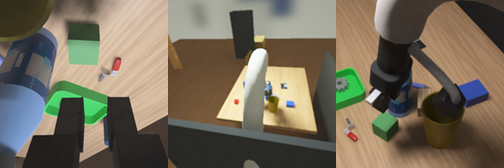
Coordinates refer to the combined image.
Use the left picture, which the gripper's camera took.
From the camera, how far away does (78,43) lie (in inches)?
7.27

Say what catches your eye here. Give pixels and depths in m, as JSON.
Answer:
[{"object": "bolt", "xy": [104, 74], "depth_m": 0.253}, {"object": "block", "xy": [83, 44], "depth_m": 0.185}, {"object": "tray", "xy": [79, 91], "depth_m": 0.288}, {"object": "plug", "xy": [116, 66], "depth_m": 0.243}, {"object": "bottle", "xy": [15, 100], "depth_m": 0.137}]

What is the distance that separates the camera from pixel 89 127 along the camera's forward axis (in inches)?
16.74

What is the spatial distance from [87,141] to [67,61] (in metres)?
0.325

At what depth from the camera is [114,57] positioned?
0.244 meters

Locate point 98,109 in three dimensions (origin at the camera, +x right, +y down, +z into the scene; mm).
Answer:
(31, 56, 352)

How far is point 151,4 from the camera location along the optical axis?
182mm

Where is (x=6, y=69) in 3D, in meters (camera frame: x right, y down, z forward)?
(-0.073, -0.014, 0.159)

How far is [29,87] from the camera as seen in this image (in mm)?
151

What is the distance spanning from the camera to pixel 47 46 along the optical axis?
0.647 ft

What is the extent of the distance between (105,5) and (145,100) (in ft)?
0.703

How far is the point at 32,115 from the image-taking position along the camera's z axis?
14.4 cm

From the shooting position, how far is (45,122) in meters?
0.409
